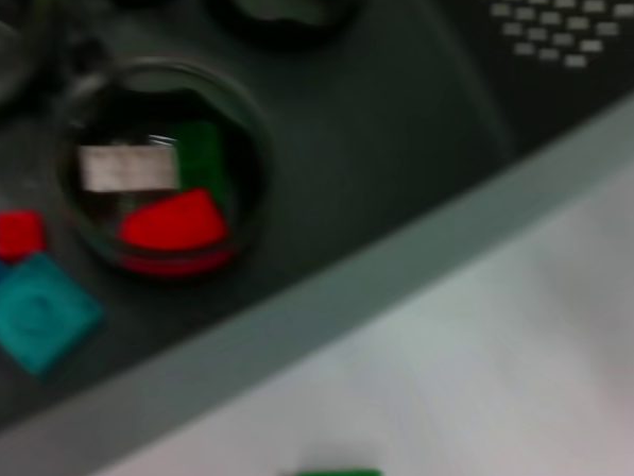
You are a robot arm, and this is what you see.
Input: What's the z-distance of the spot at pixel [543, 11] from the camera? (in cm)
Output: approx. 26.7 cm
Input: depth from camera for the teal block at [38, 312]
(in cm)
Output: approx. 22.7 cm
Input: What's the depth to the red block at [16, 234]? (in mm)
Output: approx. 234 mm
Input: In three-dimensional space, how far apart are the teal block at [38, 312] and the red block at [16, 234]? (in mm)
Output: approx. 30 mm
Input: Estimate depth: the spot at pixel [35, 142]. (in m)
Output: approx. 0.252 m
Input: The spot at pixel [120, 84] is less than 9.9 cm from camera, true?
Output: no
